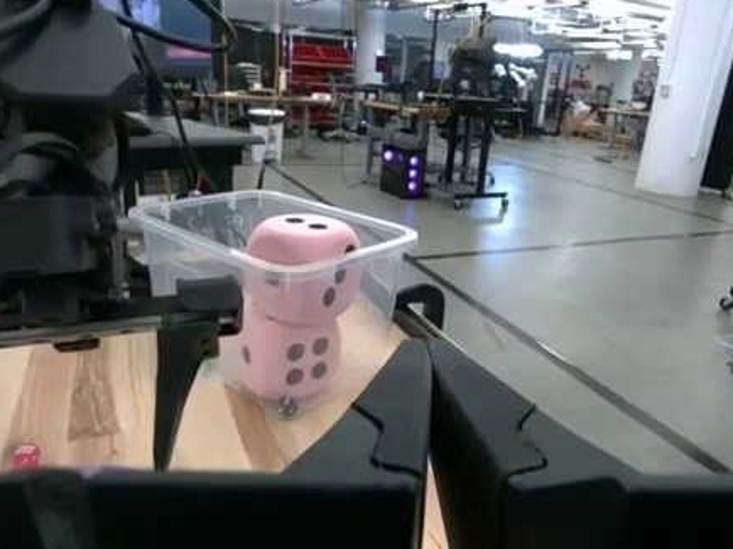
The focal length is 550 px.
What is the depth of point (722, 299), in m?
3.21
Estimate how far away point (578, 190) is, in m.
5.92
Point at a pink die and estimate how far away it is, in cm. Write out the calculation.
Pixel: (289, 365)
Edge pixels: (240, 359), (335, 370)
Apparent size = sqrt((335 - 240)^2 + (370 - 359)^2) = 96 px
Real size: about 9.1 cm
Distance = focal length * real size / apparent size = 550 * 9.1 / 96 = 52.1 cm
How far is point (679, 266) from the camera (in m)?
3.82
